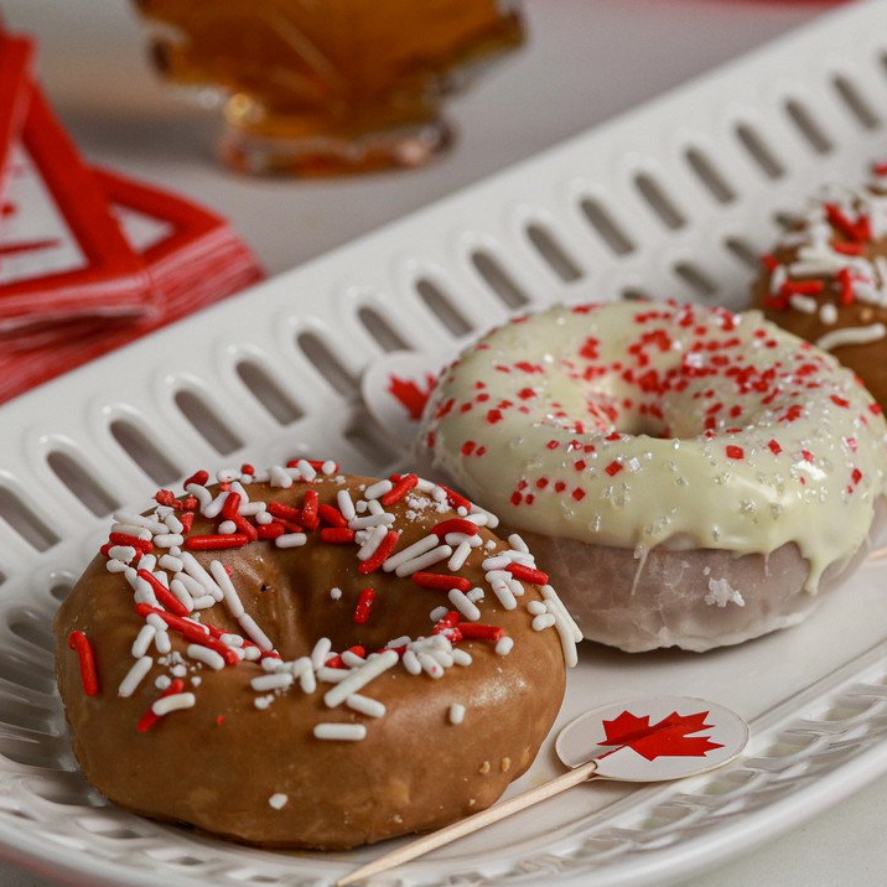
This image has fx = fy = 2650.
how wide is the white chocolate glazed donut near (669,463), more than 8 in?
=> no
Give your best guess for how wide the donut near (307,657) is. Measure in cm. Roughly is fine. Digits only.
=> 8
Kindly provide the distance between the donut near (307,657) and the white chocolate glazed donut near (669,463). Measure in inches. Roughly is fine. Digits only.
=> 3
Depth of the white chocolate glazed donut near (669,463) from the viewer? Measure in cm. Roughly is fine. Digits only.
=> 47
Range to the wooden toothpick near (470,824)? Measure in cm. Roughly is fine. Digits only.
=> 42
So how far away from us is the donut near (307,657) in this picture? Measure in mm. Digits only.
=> 437
